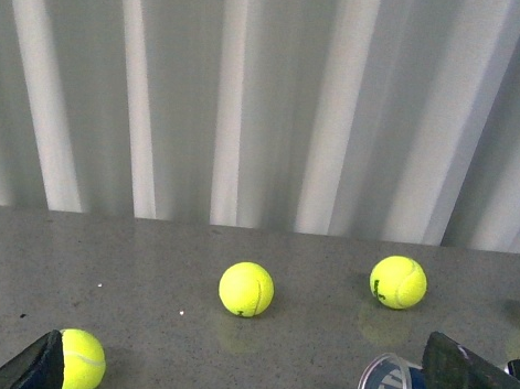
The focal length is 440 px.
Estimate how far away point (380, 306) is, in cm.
59.0
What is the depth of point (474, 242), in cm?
74.0
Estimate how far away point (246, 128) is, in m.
0.675
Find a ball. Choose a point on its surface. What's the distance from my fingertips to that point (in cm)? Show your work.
Where the fingertips would meet: pixel (237, 350), depth ≈ 10.2 cm
Ball: pixel (245, 283), depth ≈ 52.8 cm
Ahead = object depth - fingertip depth = 52.8 - 10.2 = 42.6 cm
Right of the fingertips ≈ 4.6 cm
Down from the fingertips ≈ 1.0 cm
Distance = sqrt(ahead^2 + right^2 + down^2) = sqrt(42.6^2 + 4.6^2 + 1.0^2) = 42.9 cm
